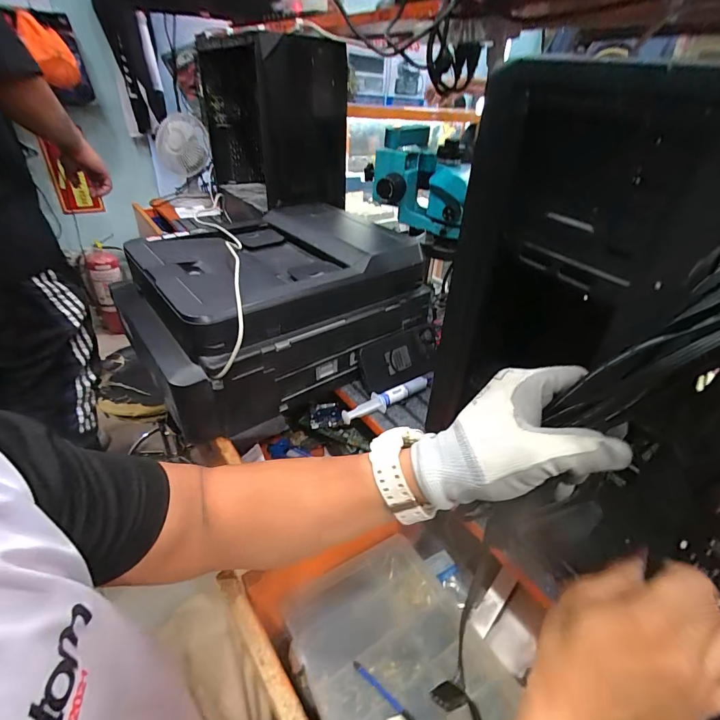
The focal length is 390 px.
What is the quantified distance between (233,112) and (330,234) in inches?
32.83

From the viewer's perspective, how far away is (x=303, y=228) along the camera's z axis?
2.355ft

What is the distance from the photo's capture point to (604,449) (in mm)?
235

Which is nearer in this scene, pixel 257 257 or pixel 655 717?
pixel 655 717

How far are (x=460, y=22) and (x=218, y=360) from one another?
62.0 cm

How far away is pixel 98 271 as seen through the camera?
7.057ft

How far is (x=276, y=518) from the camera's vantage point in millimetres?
331

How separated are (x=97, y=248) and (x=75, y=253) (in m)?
0.122

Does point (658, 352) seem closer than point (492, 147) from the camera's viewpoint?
Yes

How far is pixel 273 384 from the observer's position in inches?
20.49

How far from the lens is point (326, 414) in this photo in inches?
26.40

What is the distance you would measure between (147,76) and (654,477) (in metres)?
2.372

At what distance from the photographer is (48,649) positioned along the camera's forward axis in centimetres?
19.9

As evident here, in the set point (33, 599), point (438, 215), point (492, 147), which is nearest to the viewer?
point (33, 599)

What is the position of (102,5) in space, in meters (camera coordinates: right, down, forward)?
(-1.028, -1.412, 1.540)

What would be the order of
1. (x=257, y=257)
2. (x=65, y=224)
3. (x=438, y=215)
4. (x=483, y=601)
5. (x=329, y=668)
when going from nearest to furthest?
1. (x=329, y=668)
2. (x=483, y=601)
3. (x=257, y=257)
4. (x=438, y=215)
5. (x=65, y=224)

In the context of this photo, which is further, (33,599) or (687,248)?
(687,248)

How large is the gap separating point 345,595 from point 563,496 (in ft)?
1.015

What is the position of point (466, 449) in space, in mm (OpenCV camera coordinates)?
(74, 62, 268)

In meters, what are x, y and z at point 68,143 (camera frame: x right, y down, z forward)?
(-0.699, -0.521, 0.927)

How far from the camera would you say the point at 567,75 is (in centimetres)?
23.6

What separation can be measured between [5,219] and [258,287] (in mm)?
698

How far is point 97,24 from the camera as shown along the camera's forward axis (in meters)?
1.663
